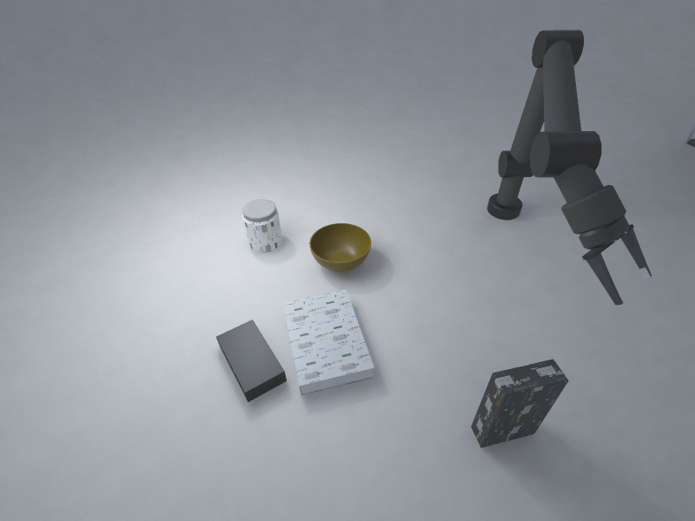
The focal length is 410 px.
Operator: From where the camera stands, is the point at (546, 362) or the jar at (262, 225) closer?
1. the point at (546, 362) 2. the jar at (262, 225)
Robot: 1. the point at (546, 362)
Operator: Distance, the box at (251, 360) to the jar at (262, 225)?
1. 18.0 centimeters 2. 34.3 centimeters
Robot: 2. 34.3 centimeters
Operator: What depth would a depth sensor at the camera report for the point at (627, 85)?
1. 125.7 centimeters 2. 383.5 centimeters 3. 182.3 centimeters 4. 264.4 centimeters
Robot: 3. 182.3 centimeters
Operator: How much distance separates the camera from the box at (251, 360)?
1. 814.0 centimeters 2. 168.7 centimeters 3. 76.8 centimeters 4. 370.6 centimeters
Robot: 3. 76.8 centimeters
Operator: Estimate the true distance between the book at (327, 342) and the point at (344, 263).
1. 19.8 centimeters 2. 9.7 centimeters
Robot: 1. 19.8 centimeters
Operator: Distance from camera: which is greater, the point at (550, 212) or the book at (327, 342)?
1. the book at (327, 342) 2. the point at (550, 212)
Robot: 2. the point at (550, 212)
